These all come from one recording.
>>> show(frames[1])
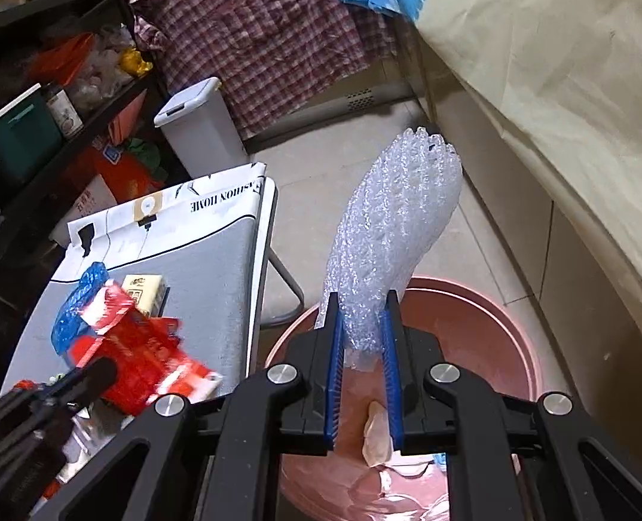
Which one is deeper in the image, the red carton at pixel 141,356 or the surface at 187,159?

the surface at 187,159

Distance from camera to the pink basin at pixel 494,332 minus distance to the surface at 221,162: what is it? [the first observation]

about -0.819 metres

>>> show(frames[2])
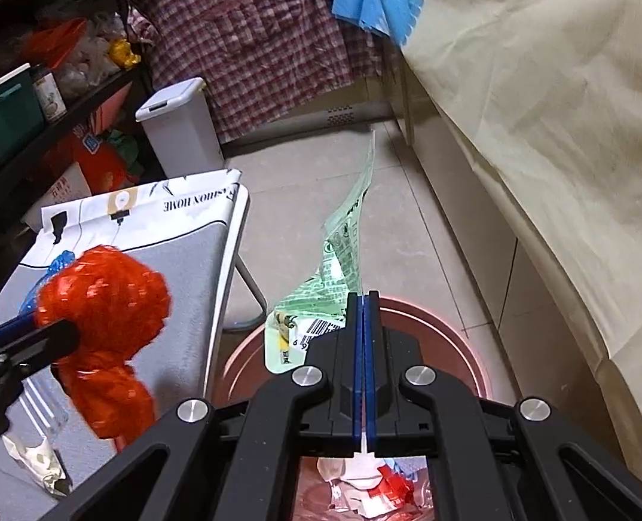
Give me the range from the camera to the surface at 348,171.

about 1.082 metres

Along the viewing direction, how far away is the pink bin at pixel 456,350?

about 0.319 metres

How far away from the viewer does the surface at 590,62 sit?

about 0.110 metres

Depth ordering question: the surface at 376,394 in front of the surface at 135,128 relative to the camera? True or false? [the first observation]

true

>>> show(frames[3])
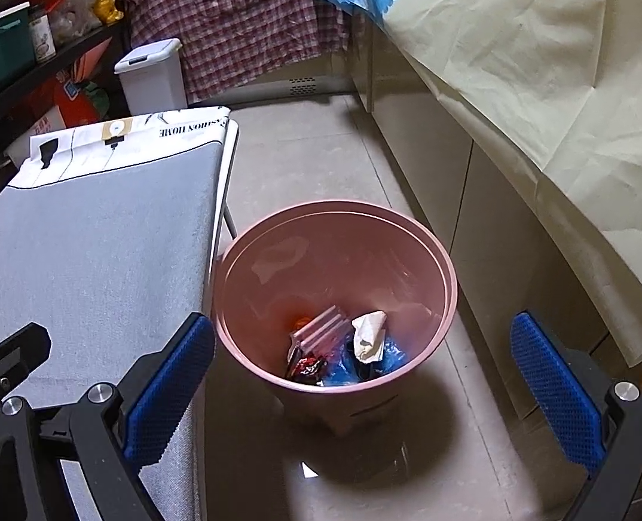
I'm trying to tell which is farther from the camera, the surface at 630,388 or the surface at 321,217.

the surface at 321,217

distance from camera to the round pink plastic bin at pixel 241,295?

about 0.425 metres

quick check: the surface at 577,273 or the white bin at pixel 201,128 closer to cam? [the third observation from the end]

the surface at 577,273

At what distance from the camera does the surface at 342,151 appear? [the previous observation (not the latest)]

about 1.178 metres

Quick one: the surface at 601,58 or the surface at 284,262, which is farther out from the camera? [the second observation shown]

the surface at 284,262

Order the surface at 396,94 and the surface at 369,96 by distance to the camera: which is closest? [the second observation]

the surface at 396,94

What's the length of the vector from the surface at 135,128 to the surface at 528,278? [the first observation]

about 1.196 metres

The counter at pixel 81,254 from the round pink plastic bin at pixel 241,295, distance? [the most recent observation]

about 0.202 metres

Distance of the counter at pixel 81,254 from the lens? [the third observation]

about 0.365 metres

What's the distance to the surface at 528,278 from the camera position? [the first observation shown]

about 0.485 metres

